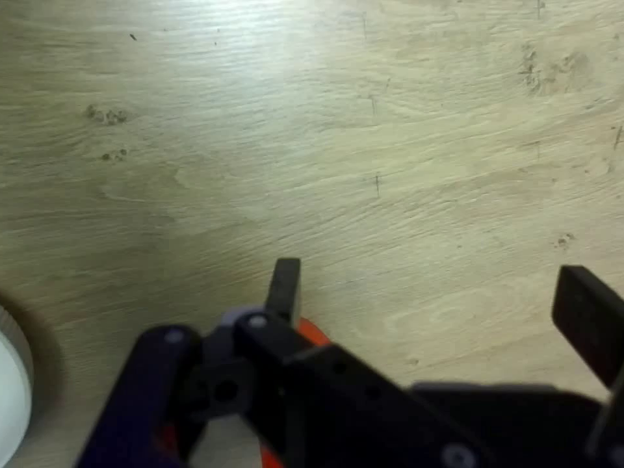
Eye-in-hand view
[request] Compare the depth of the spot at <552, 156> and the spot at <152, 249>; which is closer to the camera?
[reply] spot at <152, 249>
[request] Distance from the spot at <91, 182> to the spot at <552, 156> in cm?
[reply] 38.7
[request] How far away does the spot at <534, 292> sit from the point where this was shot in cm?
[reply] 46.5
